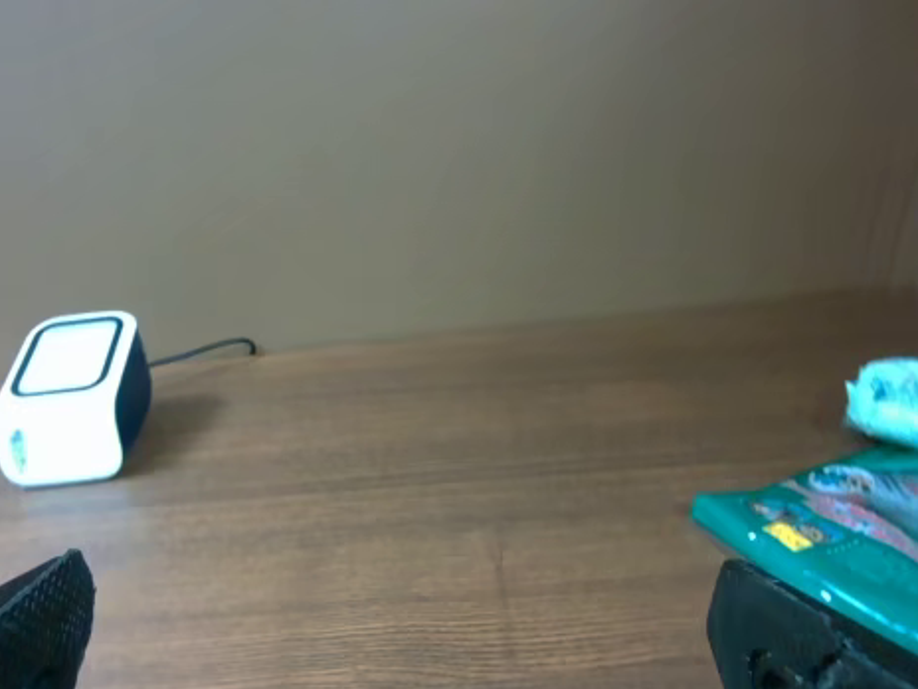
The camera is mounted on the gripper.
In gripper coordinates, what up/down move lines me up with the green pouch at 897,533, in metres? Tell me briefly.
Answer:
Move the gripper 0.15 metres down.
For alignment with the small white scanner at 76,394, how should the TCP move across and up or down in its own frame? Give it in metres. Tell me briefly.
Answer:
Shift 0.23 metres to the left and 0.14 metres down.
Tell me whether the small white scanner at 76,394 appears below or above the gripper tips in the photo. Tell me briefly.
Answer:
In the photo, the small white scanner at 76,394 is above the gripper tips.
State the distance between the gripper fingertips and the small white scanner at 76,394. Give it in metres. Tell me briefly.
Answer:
0.43 metres away.
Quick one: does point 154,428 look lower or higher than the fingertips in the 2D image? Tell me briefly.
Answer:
In the 2D image, point 154,428 appears higher than the fingertips.
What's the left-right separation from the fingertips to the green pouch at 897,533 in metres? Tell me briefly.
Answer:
0.25 metres to the right, roughly.
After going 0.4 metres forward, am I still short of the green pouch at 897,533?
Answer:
No
